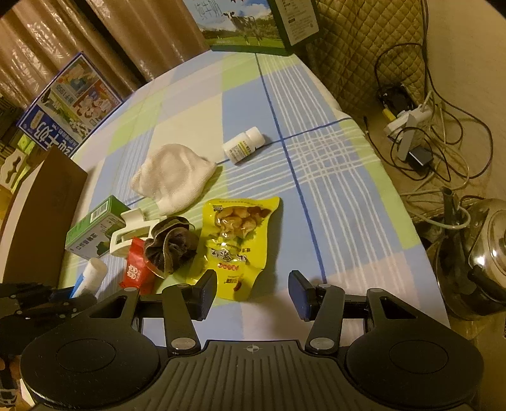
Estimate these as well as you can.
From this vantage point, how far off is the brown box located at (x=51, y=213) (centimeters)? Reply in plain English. Seen from the camera, the brown box located at (x=51, y=213) lies at a depth of 32.2 cm.
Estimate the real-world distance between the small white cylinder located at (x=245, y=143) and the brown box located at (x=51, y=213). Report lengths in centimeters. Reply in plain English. The real-world distance between the small white cylinder located at (x=245, y=143) and the brown box located at (x=51, y=213) is approximately 38.6 cm.
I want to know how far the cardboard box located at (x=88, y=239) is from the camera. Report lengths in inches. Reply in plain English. The camera is separated from the cardboard box located at (x=88, y=239) by 10.2 in.
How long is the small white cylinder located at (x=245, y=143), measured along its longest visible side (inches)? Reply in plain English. The longest side of the small white cylinder located at (x=245, y=143) is approximately 1.9 in.
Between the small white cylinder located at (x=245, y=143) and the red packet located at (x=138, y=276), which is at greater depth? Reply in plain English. Of the small white cylinder located at (x=245, y=143) and the red packet located at (x=138, y=276), the one sitting further away is the small white cylinder.
